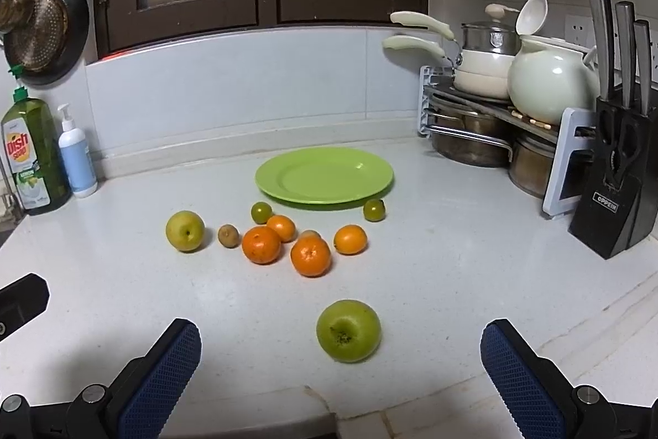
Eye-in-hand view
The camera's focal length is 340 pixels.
Out of the pale teapot at <548, 82> and the green apple at <348, 330>, the one further from the camera is the pale teapot.
In terms of distance to the camera, between the yellow-green pear at <184, 230> and the green plate at <324, 176> the larger belongs to the green plate.
Relative to the camera, the black knife block at <620, 181> sits at a depth of 323 mm.
The green apple at <348, 330> is approximately 51 mm in width.
From the lens, the white counter at <447, 237> is about 416 mm away.
